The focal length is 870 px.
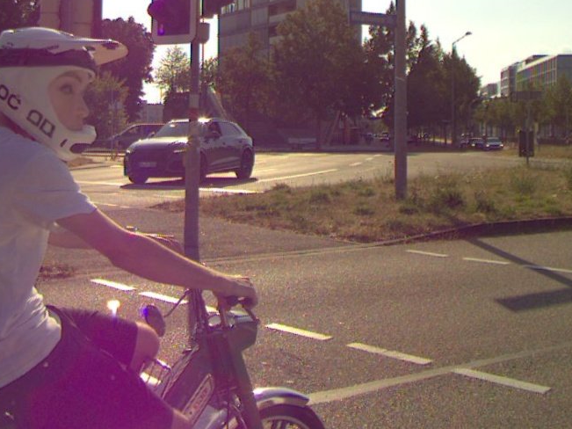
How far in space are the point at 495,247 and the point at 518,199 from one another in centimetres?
320

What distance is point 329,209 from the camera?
40.7ft

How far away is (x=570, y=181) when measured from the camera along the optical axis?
53.5ft

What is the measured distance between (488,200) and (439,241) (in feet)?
8.86

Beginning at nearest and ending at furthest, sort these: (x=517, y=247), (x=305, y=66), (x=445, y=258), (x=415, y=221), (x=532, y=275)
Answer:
(x=532, y=275) < (x=445, y=258) < (x=517, y=247) < (x=415, y=221) < (x=305, y=66)

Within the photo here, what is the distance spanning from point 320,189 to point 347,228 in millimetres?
3161

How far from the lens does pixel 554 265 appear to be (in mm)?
8868

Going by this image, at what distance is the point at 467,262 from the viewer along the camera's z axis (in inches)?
353

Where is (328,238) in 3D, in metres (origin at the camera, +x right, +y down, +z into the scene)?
(0.45, 0.25, 10.30)

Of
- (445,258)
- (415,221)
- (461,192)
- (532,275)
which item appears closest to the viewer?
(532,275)

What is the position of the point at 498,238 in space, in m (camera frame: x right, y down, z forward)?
(2.42, 0.23, 10.74)

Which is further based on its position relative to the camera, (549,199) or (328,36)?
(328,36)

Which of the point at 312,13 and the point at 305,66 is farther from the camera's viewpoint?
the point at 312,13

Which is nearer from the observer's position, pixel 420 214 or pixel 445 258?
pixel 445 258

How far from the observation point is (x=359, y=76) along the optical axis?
7083 cm

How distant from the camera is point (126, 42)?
7.24 ft

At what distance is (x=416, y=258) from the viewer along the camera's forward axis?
29.5 feet

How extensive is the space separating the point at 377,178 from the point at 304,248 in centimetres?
739

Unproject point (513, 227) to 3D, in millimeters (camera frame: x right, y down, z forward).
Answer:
(2857, 113, 11800)

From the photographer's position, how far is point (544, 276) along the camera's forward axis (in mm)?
8371

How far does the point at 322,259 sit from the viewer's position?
9029 mm

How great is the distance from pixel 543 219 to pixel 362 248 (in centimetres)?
398

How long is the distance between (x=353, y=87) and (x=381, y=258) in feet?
210
